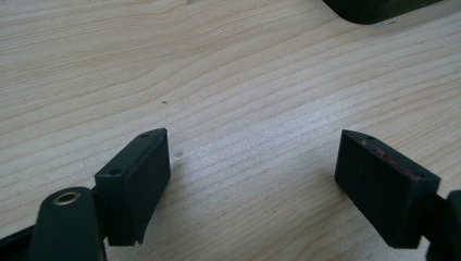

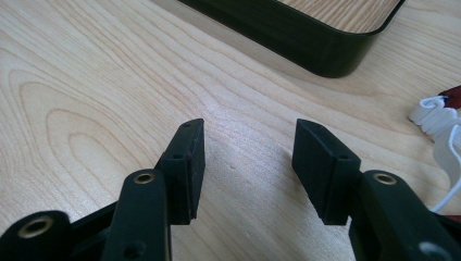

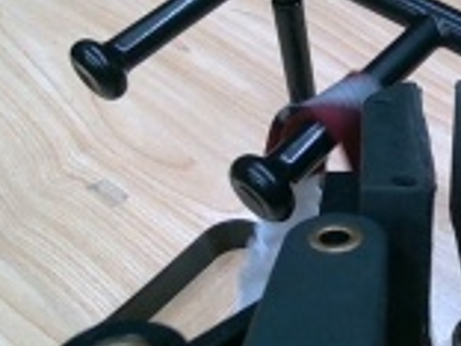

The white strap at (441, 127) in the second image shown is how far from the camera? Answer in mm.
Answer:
About 109 millimetres.
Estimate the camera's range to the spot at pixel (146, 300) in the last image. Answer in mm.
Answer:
Maybe 285 millimetres.
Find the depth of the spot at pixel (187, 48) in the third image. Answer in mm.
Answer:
Maybe 419 millimetres.
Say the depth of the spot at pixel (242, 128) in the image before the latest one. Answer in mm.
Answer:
Maybe 119 millimetres.
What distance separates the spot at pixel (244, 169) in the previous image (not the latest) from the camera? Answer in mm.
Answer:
108 millimetres.
